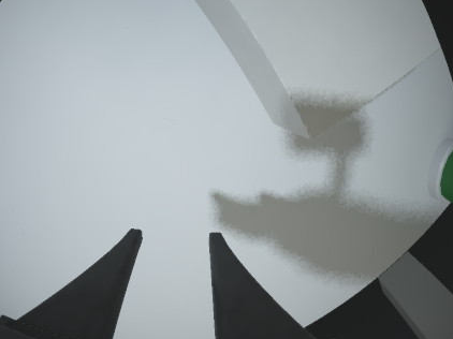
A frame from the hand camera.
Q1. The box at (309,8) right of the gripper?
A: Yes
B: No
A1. A: Yes

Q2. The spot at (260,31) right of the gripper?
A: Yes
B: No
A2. A: Yes

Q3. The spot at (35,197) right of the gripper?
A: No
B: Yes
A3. A: No

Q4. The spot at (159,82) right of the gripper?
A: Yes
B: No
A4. B: No

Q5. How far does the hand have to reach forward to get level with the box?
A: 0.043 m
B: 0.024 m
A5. B: 0.024 m

